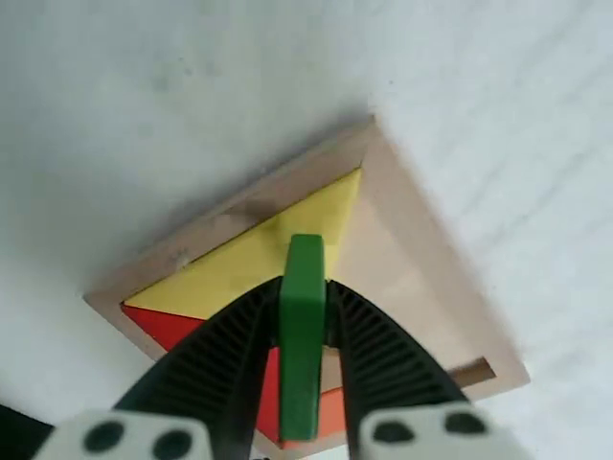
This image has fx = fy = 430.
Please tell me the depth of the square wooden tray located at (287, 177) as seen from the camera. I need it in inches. 4.9 in
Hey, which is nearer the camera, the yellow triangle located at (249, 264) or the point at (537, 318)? the yellow triangle located at (249, 264)
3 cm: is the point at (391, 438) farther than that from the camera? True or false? true
